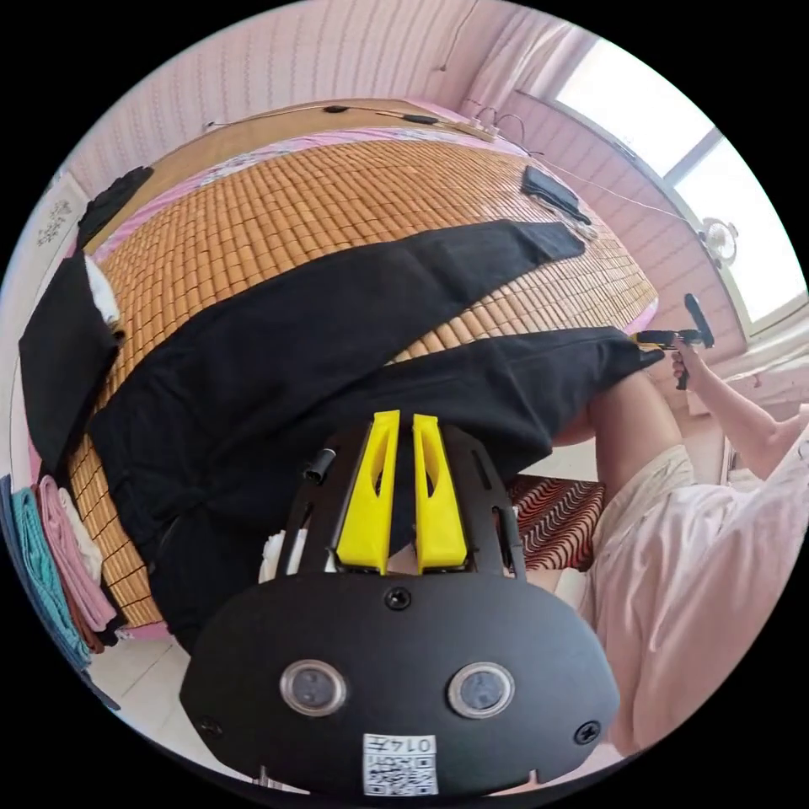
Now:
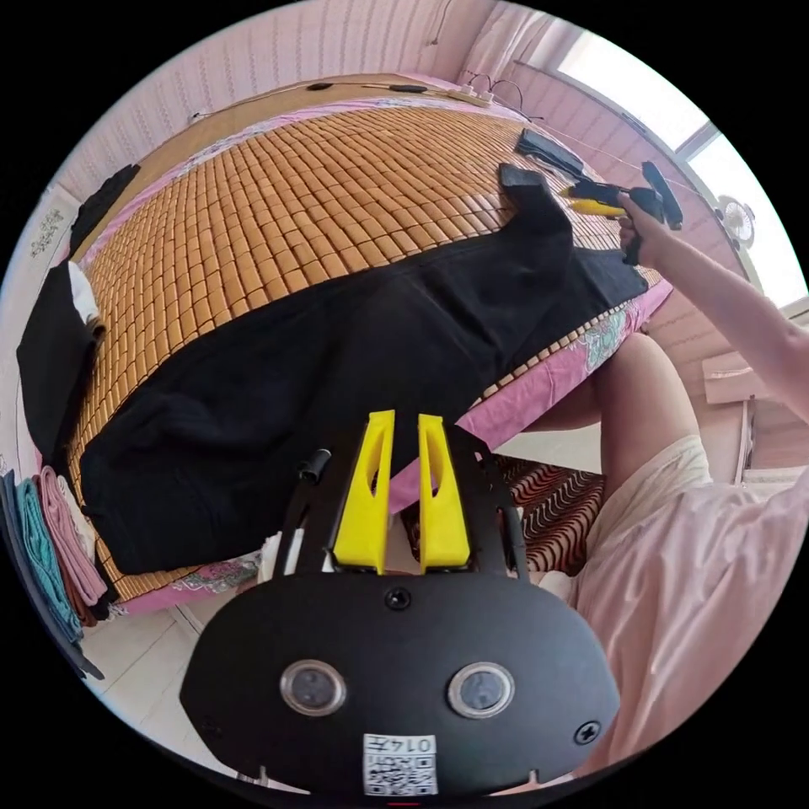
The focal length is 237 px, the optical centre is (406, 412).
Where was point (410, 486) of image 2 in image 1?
hidden
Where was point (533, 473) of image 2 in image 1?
[538, 486]
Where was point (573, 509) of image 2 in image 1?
[578, 513]
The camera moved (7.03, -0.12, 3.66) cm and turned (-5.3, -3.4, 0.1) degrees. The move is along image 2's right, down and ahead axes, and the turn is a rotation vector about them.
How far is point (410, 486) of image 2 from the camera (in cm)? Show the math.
Same point in image 1: hidden, so can't triangulate
Depth by eye ≈ 24.4 cm
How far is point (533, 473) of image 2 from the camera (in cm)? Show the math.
Same point in image 1: (538, 486)
Lens distortion: too large to triangulate
Depth by eye ≈ 44.4 cm
